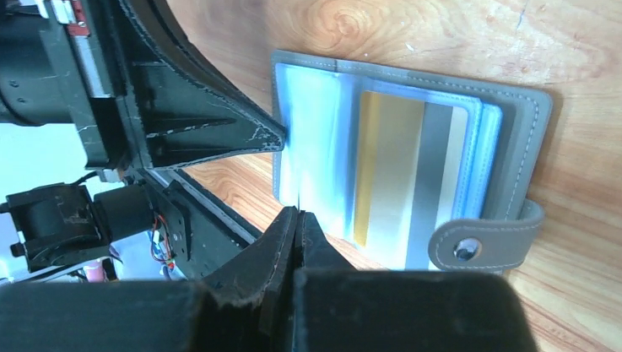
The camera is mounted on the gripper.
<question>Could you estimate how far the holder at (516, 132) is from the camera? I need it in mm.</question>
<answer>131mm</answer>
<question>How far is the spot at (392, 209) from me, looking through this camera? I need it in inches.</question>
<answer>7.0in</answer>
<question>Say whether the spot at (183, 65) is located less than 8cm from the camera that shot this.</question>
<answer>no</answer>
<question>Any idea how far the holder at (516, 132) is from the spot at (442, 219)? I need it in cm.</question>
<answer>4.8cm</answer>
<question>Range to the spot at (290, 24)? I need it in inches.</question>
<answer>8.4in</answer>
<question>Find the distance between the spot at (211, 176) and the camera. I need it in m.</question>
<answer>0.342m</answer>
